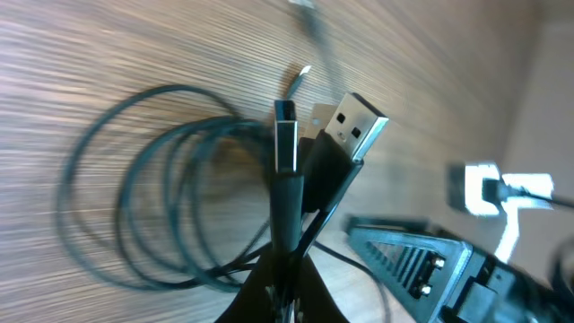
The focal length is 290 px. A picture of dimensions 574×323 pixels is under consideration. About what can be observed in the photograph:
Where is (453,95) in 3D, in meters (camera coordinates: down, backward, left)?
(-0.102, -0.442, -0.254)

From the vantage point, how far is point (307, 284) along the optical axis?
0.225 feet

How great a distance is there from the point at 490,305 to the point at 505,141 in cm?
67.0

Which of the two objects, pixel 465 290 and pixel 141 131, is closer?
pixel 141 131

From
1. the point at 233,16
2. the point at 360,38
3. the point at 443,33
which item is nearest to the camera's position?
the point at 233,16

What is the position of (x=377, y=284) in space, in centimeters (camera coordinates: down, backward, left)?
(17.5, -41.3, -12.8)

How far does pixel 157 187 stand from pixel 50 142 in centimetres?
5.8

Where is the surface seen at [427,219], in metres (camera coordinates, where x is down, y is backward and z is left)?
(0.095, -0.482, -0.233)

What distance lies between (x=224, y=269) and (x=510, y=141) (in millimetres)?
815

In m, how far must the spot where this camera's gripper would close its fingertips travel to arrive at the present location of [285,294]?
0.014

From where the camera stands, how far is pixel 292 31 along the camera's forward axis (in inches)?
8.75

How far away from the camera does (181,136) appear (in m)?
0.183

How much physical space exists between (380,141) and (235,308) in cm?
30.5

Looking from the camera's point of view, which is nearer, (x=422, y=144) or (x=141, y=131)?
(x=141, y=131)

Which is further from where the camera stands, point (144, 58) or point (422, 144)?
point (422, 144)

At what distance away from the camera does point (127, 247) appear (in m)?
0.177

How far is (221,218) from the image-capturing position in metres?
0.216

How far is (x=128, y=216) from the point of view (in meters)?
0.173

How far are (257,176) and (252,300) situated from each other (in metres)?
0.170

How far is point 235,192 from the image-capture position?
21.9cm

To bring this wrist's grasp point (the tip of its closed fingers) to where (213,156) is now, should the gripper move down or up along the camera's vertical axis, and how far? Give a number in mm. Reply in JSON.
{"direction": "up", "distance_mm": 38}

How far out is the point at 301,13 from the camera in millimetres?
224

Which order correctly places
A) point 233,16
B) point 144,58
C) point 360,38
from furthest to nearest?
point 360,38
point 233,16
point 144,58

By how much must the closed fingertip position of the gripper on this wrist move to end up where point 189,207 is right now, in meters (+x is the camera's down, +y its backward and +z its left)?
(-0.003, -0.102, 0.065)

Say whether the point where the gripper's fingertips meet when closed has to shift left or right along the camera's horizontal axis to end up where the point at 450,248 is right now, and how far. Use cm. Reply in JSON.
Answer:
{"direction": "right", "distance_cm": 11.2}

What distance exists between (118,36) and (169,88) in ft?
0.117

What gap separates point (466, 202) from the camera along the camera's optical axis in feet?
0.751
